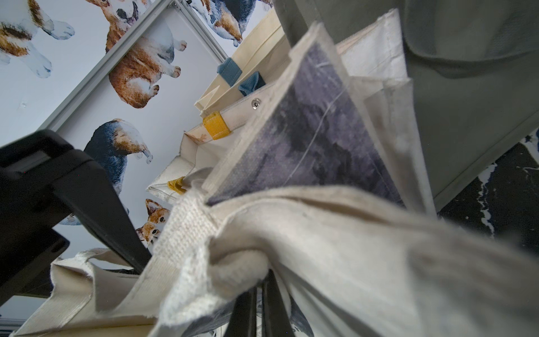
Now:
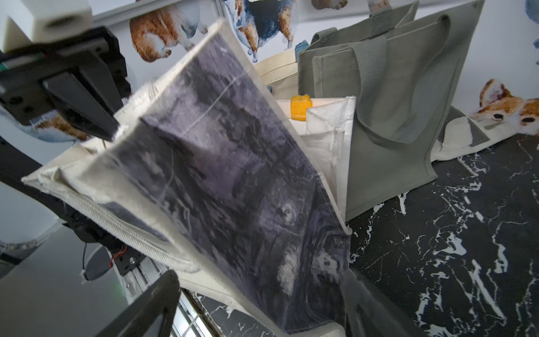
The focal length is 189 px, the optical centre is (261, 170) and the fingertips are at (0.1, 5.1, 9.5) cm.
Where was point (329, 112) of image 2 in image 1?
[354, 61]
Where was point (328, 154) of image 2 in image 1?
[388, 135]
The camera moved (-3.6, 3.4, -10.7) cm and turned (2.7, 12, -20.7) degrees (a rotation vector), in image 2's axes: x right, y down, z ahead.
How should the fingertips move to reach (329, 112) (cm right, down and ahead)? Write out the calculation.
In image 1: (354, 61)
Lens distortion: small
With the camera's turn undone = (354, 61) rotated by (-2.7, -12, 20.7) degrees = (335, 110)
Shift in x = 335 − 329 = 6 px, too small to triangulate
Depth ≈ 27.0 cm
Right of the camera ≈ 9.7 cm
Down from the camera ≈ -7.8 cm
From the fingertips = (right, down, depth) − fingertips = (9.7, -7.8, 27.0) − (0.1, 5.1, 9.5) = (9.6, -12.9, 17.5) cm
Would the fingertips close on that exact spot? no
